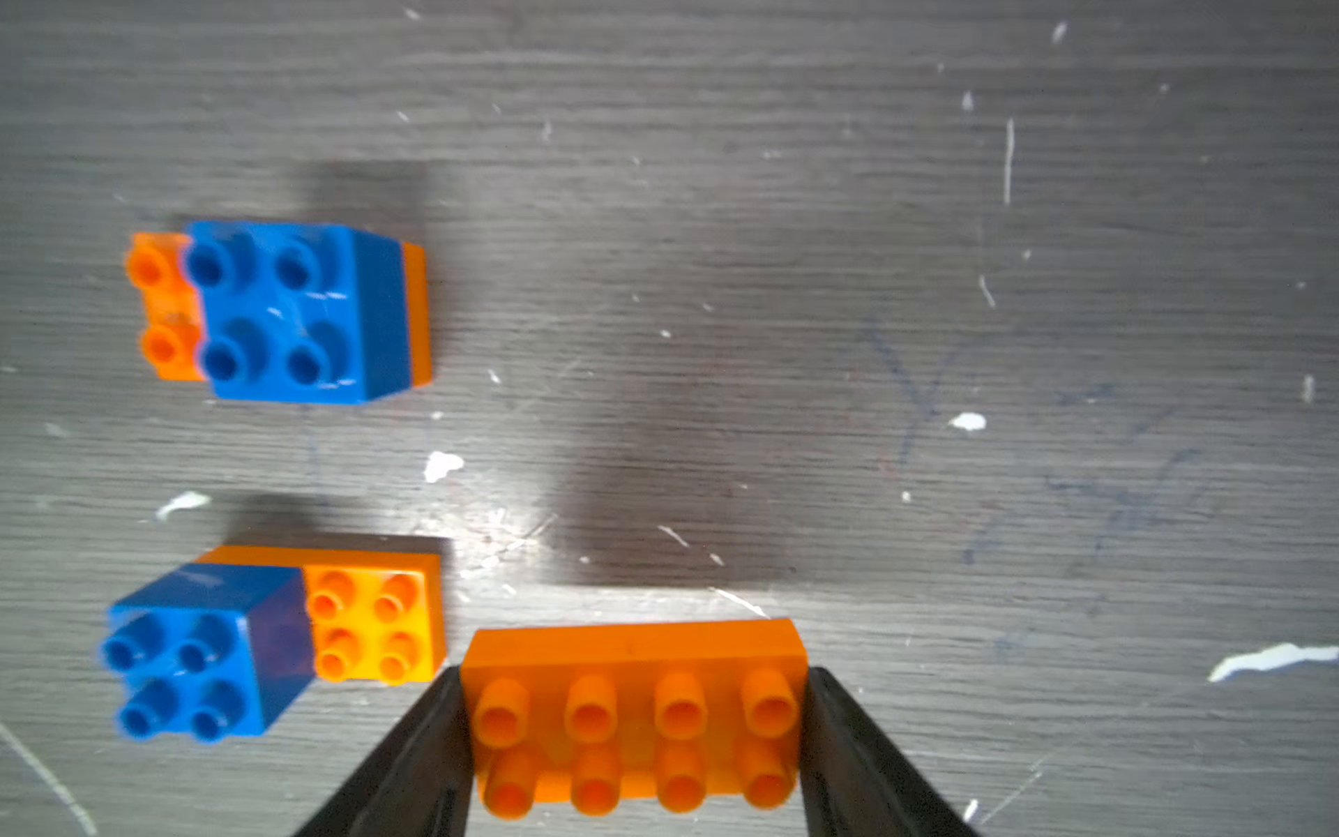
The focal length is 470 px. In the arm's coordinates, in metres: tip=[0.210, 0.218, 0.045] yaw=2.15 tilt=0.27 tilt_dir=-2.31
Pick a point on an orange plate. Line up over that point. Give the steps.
Orange plate: at (611, 713)
Where the gripper would land: (651, 688)
Gap right in the picture ≈ -0.007 m
Gap up in the picture ≈ 0.008 m, after correcting for the viewing angle (in raw pixels, the point is below the landing spot)
Picture right, in the arm's axes = (cos(yaw), sin(yaw)) = (cos(2.15), sin(2.15)) = (-0.547, 0.837)
Picture up, in the arm's axes = (-sin(yaw), cos(yaw)) = (-0.837, -0.547)
Move = gap right × picture right + gap up × picture up = -0.007 × (-0.547, 0.837) + 0.008 × (-0.837, -0.547) = (-0.003, -0.010) m
New position = tip + move = (0.210, 0.218) + (-0.003, -0.010) = (0.207, 0.208) m
Length of the move = √((-0.003)² + (-0.010)²) = 0.010 m
Lined up before moving (within 0.02 m)? 0.010 < 0.02, so yes
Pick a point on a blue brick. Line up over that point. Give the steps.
Blue brick: at (206, 649)
Where the gripper would land: (651, 688)
Gap right in the picture ≈ -0.098 m
Gap up in the picture ≈ 0.002 m
Picture right, in the arm's axes = (cos(yaw), sin(yaw)) = (cos(2.15), sin(2.15)) = (-0.547, 0.837)
Picture up, in the arm's axes = (-sin(yaw), cos(yaw)) = (-0.837, -0.547)
Move = gap right × picture right + gap up × picture up = -0.098 × (-0.547, 0.837) + 0.002 × (-0.837, -0.547) = (0.052, -0.083) m
New position = tip + move = (0.210, 0.218) + (0.052, -0.083) = (0.262, 0.135) m
Length of the move = √(0.052² + (-0.083)²) = 0.098 m
Lined up before moving (within 0.02 m)? 0.098 ≥ 0.02, so no
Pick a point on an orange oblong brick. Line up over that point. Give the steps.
Orange oblong brick: at (169, 341)
Where the gripper would land: (651, 688)
Gap right in the picture ≈ -0.114 m
Gap up in the picture ≈ 0.063 m
Picture right, in the arm's axes = (cos(yaw), sin(yaw)) = (cos(2.15), sin(2.15)) = (-0.547, 0.837)
Picture up, in the arm's axes = (-sin(yaw), cos(yaw)) = (-0.837, -0.547)
Move = gap right × picture right + gap up × picture up = -0.114 × (-0.547, 0.837) + 0.063 × (-0.837, -0.547) = (0.010, -0.130) m
New position = tip + move = (0.210, 0.218) + (0.010, -0.130) = (0.220, 0.088) m
Length of the move = √(0.010² + (-0.130)²) = 0.130 m
Lined up before moving (within 0.02 m)? 0.130 ≥ 0.02, so no
